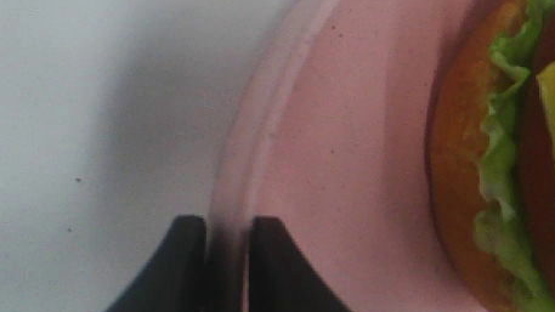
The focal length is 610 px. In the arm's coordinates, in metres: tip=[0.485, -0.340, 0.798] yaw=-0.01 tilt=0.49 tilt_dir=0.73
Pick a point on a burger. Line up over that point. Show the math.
Burger: pixel (531, 163)
Spot straight below the gripper: (186, 225)
Offset right in the image ≈ 0.074 m
Offset up in the image ≈ 0.017 m
Image right, in the arm's axes = (cos(yaw), sin(yaw)) = (cos(-0.01), sin(-0.01)) = (1.000, -0.010)
Image up, in the arm's axes = (-sin(yaw), cos(yaw)) = (0.010, 1.000)
Move = offset right * image right + offset up * image up = 0.074 * (1.000, -0.010) + 0.017 * (0.010, 1.000) = (0.074, 0.016) m
Target = tip + move = (0.485, -0.340) + (0.074, 0.016) = (0.559, -0.324) m
Distance to move = sqrt(0.074^2 + 0.016^2) = 0.076 m
Already lined up (within 0.02 m)? 0.076 >= 0.02, so no
